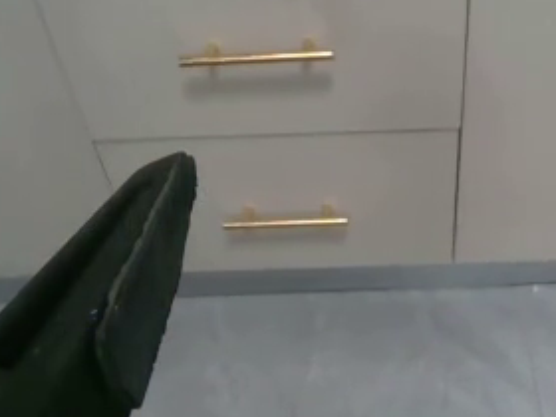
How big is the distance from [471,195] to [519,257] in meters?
0.142

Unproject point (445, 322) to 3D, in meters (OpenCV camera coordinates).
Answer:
(0.238, 0.162, 0.900)

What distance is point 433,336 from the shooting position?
0.890m

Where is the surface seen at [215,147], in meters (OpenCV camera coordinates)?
(-0.068, -0.070, 0.763)

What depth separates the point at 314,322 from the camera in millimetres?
947

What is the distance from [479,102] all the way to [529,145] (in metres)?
0.091

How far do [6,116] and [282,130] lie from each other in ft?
0.980

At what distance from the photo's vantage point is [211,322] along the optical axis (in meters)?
0.988

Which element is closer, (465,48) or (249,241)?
(465,48)

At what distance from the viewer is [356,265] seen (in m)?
0.891

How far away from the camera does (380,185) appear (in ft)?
2.553

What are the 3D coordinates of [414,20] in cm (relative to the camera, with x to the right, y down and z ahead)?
(13.2, -18.3, 61.4)

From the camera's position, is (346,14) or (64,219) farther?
(64,219)

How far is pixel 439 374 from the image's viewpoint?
0.853 m

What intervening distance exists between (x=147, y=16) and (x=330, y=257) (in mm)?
396

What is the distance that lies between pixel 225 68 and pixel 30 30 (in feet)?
0.616

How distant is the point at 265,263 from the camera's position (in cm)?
90.9

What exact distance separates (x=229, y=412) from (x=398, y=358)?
23.5cm

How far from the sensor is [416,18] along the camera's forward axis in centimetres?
61.2

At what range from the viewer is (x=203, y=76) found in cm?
69.0
